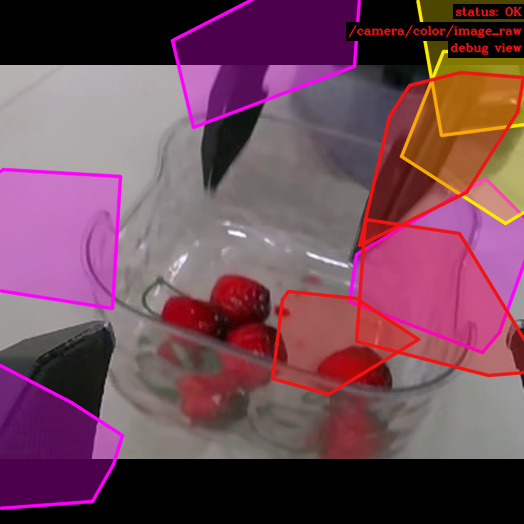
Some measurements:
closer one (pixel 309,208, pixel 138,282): pixel 138,282
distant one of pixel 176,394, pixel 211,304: pixel 211,304
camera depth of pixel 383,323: 31.2 cm
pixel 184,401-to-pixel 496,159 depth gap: 18.3 cm
